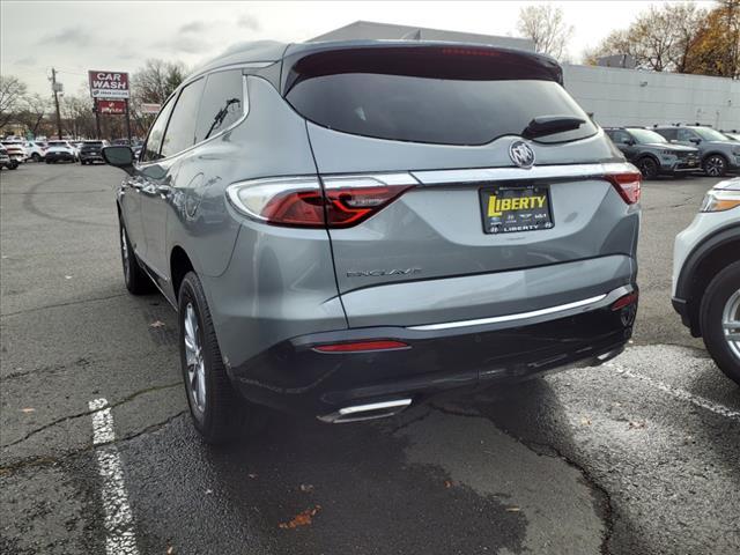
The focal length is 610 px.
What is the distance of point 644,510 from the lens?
2.46 meters

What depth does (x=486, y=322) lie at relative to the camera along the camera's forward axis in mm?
2295

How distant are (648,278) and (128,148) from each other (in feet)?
16.7

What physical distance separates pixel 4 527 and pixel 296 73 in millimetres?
2136

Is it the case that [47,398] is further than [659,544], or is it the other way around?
[47,398]

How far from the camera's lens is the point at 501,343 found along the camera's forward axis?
2334mm

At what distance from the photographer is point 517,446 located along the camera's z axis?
2.97 m

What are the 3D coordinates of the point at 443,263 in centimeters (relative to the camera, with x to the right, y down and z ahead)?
(27, -5, 224)

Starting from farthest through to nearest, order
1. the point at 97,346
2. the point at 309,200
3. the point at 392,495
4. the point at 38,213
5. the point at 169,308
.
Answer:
the point at 38,213, the point at 169,308, the point at 97,346, the point at 392,495, the point at 309,200

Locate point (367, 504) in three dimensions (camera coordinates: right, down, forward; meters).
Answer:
(-0.01, 0.94, 2.53)

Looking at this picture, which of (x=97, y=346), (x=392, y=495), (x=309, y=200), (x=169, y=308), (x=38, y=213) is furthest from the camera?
(x=38, y=213)

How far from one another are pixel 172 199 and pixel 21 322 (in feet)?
9.18

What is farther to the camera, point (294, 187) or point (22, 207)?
point (22, 207)

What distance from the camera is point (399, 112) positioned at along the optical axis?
2.34m

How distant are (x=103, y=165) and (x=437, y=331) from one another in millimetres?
45032

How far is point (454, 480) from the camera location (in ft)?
8.82

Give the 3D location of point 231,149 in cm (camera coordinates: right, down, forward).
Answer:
(-58, -53, 255)

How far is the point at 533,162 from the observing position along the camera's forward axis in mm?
2400

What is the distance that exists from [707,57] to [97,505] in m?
63.2

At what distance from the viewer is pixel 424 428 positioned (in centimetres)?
317

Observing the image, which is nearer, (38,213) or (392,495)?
(392,495)

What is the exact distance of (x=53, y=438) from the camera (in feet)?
10.3

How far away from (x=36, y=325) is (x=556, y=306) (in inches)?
171
